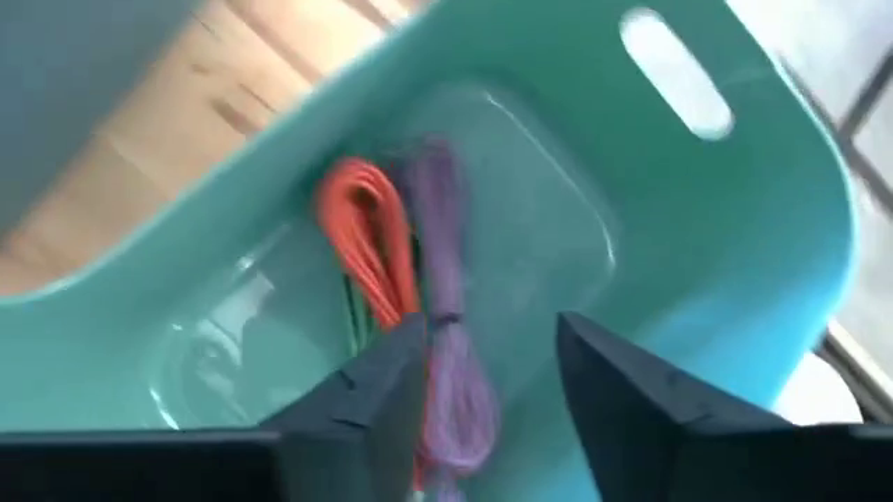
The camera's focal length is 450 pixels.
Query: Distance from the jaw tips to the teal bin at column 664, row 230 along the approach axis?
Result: approx. 12.9 cm
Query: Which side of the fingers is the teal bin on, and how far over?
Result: 9.9 cm right
